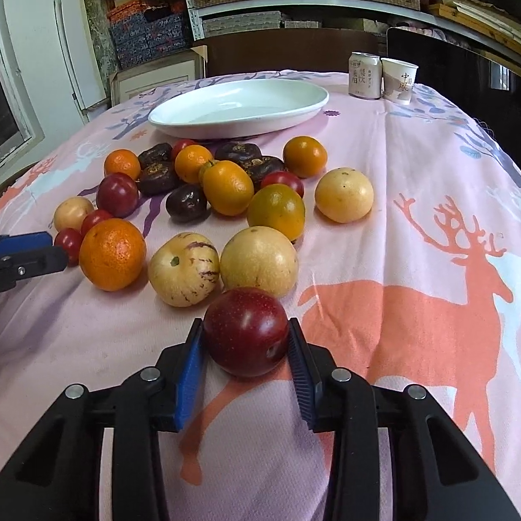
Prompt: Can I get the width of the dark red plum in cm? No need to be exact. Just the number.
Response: 3

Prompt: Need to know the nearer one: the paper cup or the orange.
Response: orange

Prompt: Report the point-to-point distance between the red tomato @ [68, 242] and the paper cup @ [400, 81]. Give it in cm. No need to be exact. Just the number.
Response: 54

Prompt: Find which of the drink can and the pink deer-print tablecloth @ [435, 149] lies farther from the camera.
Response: drink can

